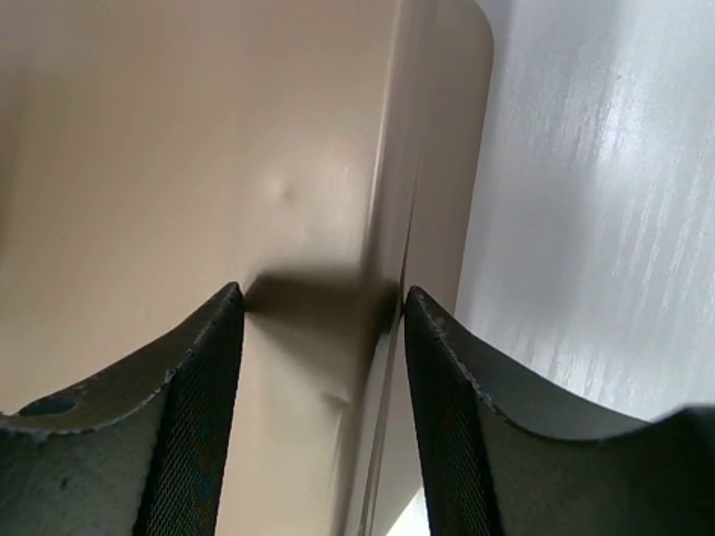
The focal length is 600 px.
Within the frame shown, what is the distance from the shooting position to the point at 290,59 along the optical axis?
0.138 metres

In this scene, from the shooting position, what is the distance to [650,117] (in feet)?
0.526

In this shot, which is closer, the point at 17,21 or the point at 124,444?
the point at 124,444

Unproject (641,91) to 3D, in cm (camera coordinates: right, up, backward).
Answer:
(7.7, 4.8, -16.0)

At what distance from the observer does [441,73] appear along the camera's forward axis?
14.9 cm

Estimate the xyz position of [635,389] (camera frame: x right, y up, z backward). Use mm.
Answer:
(80, -35, -177)

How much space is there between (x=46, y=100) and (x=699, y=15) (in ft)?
0.615

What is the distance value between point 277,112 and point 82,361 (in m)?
0.109

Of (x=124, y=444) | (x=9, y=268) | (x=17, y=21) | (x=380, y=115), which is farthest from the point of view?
(x=9, y=268)

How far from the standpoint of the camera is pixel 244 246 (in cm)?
15.4

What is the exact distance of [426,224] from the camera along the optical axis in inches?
6.22

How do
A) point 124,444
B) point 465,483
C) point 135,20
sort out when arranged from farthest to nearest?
point 135,20
point 465,483
point 124,444

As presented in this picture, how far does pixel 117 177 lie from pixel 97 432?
0.403 feet

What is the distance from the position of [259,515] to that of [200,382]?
0.077 m

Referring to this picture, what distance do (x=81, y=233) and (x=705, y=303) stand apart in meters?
0.182

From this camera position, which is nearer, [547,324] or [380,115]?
[380,115]

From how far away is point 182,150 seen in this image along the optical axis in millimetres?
157

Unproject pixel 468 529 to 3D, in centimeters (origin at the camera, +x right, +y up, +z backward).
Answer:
(1.6, -3.7, -8.7)

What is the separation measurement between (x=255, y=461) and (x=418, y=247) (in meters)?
0.074

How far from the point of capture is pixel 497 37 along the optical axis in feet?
0.570

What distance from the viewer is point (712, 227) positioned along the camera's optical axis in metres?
0.159

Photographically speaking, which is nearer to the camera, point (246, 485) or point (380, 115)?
point (380, 115)

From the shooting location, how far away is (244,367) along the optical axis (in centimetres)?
16.2
